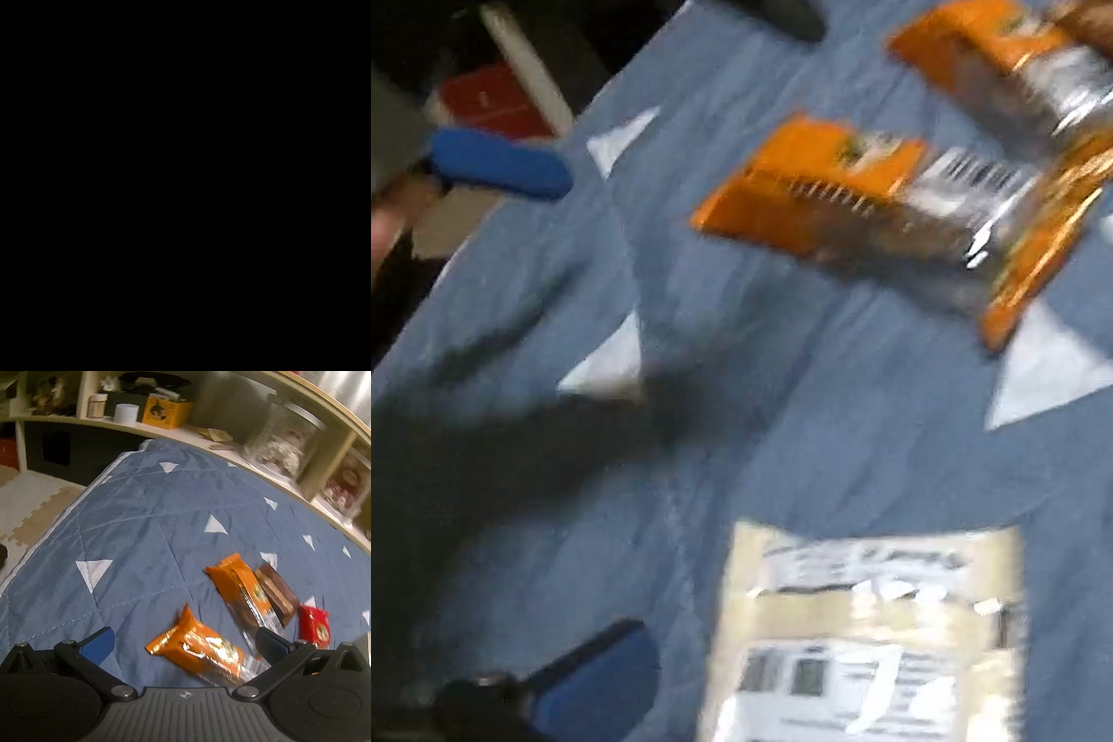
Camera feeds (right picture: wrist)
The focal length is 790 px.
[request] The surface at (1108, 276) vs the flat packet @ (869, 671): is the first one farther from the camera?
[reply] Yes
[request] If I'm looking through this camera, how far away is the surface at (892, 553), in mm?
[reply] 177 mm or so.
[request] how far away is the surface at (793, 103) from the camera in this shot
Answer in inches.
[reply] Around 12.9 in.
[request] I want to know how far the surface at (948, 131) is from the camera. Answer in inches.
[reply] 10.9 in from the camera.
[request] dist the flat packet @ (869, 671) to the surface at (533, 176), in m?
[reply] Just about 0.192 m.
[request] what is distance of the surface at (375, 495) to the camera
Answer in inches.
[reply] It's roughly 11.2 in from the lens.
